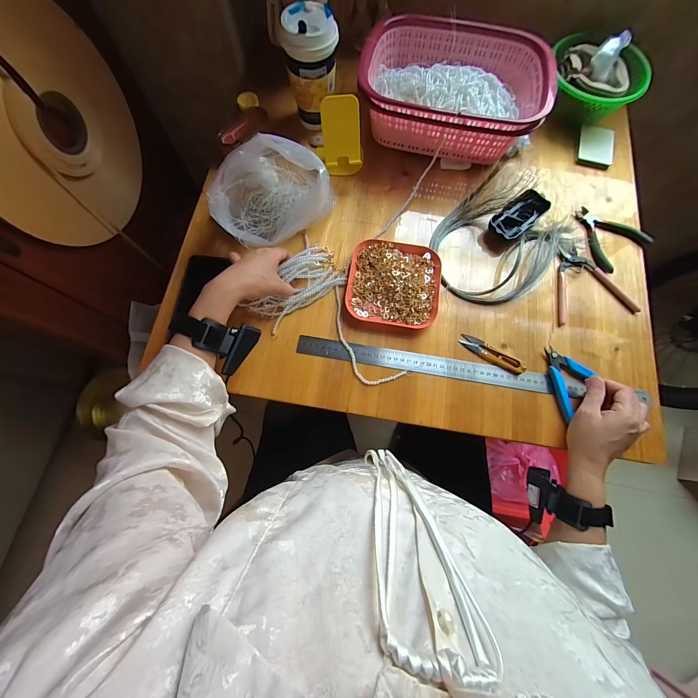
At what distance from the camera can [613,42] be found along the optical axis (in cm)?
49.8

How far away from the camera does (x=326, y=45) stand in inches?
17.80

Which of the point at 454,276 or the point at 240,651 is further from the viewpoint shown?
the point at 454,276

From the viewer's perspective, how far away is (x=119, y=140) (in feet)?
2.092

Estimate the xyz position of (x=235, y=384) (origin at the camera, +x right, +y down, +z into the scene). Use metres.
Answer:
(-0.168, 0.052, 0.444)

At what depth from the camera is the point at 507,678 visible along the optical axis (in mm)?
163

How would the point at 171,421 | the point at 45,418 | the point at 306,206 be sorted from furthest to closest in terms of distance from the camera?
1. the point at 45,418
2. the point at 306,206
3. the point at 171,421

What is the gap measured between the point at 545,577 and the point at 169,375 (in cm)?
38.3

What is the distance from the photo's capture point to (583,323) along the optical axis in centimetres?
47.2

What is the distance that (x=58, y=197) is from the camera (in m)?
0.545

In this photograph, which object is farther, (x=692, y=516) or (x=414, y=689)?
(x=692, y=516)

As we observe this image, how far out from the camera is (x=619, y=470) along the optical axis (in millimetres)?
1184

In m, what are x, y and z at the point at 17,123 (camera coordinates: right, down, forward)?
(-0.518, -0.352, 0.468)

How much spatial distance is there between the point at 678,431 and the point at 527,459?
60.4 cm

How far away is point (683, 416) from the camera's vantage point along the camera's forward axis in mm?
1000

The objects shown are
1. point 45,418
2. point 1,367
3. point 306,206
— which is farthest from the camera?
point 45,418

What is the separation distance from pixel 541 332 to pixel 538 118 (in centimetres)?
32.6

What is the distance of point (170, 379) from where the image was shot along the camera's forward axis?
0.324 m

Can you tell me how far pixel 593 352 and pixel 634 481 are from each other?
112.3cm

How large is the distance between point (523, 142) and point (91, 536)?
796 millimetres

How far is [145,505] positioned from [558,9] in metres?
0.982

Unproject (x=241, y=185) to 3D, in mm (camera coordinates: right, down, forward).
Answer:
(-171, -259, 475)

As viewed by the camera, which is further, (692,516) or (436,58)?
(692,516)
